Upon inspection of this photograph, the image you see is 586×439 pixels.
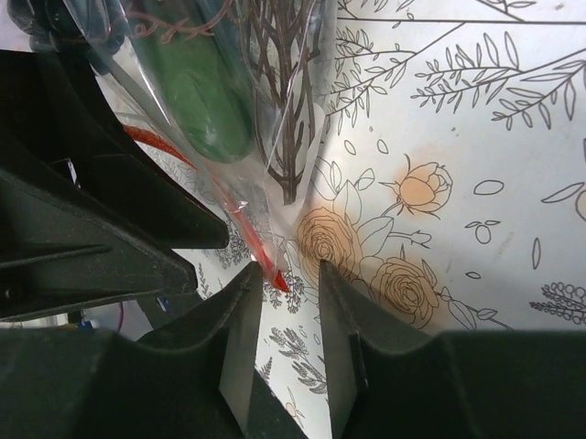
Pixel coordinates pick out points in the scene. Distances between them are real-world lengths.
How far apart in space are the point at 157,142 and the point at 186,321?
0.508 ft

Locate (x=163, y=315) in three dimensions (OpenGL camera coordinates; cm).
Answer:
(-13.1, -9.3, -36.2)

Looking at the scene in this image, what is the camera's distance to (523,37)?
0.091m

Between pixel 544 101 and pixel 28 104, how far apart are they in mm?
195

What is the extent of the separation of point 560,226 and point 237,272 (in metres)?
0.173

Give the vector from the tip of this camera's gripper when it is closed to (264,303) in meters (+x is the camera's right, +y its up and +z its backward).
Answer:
(-0.015, -0.027, -0.059)

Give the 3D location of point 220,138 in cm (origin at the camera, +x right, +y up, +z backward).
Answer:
(-3.0, 3.5, -14.8)

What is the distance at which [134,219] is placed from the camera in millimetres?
182

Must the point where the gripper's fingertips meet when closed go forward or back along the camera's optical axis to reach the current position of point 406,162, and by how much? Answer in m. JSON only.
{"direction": "back", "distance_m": 0.026}

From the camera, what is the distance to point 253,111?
147 mm

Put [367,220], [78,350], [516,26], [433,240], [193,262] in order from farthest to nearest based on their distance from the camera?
[193,262]
[367,220]
[433,240]
[516,26]
[78,350]

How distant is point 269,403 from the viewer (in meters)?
0.222

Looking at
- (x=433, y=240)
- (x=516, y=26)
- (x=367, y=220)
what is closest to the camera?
(x=516, y=26)

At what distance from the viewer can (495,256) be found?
0.343ft

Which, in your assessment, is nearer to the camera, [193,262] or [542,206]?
[542,206]

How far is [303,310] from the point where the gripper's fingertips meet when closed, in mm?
40

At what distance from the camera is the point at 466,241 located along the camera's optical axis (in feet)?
0.363

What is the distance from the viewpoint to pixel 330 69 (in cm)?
14.0

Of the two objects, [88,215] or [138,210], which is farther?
[138,210]

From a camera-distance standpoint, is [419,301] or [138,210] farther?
[138,210]

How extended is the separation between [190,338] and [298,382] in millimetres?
139

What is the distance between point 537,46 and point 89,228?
153 mm

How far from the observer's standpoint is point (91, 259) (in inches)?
5.50

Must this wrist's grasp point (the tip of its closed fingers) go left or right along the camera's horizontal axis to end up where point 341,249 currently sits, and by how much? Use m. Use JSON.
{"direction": "right", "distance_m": 0.022}

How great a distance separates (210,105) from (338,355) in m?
0.107

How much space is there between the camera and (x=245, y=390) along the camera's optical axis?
3.83 inches

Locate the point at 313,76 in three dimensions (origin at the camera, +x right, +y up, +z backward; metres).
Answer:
(0.008, 0.057, -0.140)
